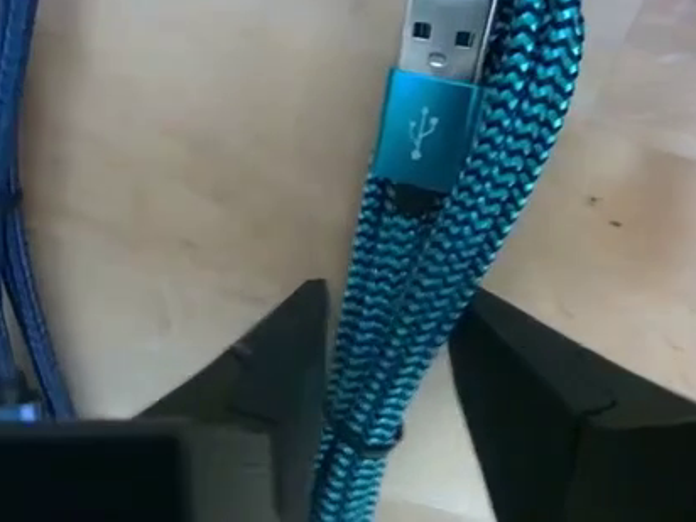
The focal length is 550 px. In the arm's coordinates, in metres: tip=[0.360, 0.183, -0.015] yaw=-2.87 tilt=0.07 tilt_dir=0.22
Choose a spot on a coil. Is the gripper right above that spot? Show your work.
Coil: at (382, 338)
Spot straight below the gripper: (398, 309)
Offset right in the image: about -0.003 m
Offset up in the image: about 0.007 m (as if seen from straight overhead; perspective puts the point's pixel below the landing spot)
Image right, in the arm's axes = (cos(yaw), sin(yaw)) = (cos(-2.87), sin(-2.87)) = (-0.963, -0.268)
Image up, in the arm's axes = (-sin(yaw), cos(yaw)) = (0.268, -0.963)
Move = offset right * image right + offset up * image up = -0.003 * (-0.963, -0.268) + 0.007 * (0.268, -0.963) = (0.005, -0.006) m
Goal = tip + move = (0.360, 0.183) + (0.005, -0.006) = (0.365, 0.177) m
Length of the move = sqrt(0.005^2 + (-0.006)^2) = 0.008 m
Lined up (within 0.02 m)? 0.008 < 0.02, so yes
